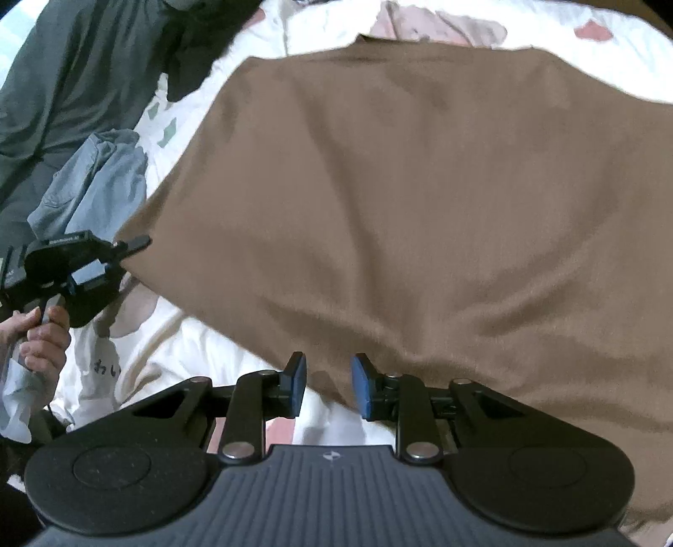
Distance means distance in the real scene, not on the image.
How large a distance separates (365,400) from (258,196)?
0.214 m

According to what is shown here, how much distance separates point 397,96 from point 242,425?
0.275 meters

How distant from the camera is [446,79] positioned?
0.734 ft

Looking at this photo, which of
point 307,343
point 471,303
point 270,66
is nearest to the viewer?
point 471,303

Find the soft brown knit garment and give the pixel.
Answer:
[420,202]

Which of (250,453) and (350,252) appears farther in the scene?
(350,252)

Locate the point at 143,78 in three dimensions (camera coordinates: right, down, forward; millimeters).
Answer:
(-408, -444, 464)

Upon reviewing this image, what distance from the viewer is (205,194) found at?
0.296 m

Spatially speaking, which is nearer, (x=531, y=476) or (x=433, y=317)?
(x=531, y=476)

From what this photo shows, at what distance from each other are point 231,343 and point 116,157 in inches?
16.28

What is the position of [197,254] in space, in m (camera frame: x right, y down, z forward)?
(-0.124, -0.028, 0.264)

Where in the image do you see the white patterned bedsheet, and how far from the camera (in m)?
(176,349), 0.241 m

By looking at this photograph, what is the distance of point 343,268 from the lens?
0.674 feet

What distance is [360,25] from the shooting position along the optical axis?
31.0cm

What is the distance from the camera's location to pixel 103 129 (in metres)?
0.464

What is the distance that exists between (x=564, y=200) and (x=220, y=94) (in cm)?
41.5

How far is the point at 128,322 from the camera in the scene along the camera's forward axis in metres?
0.278

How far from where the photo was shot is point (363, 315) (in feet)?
0.619

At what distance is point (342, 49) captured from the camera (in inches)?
11.74
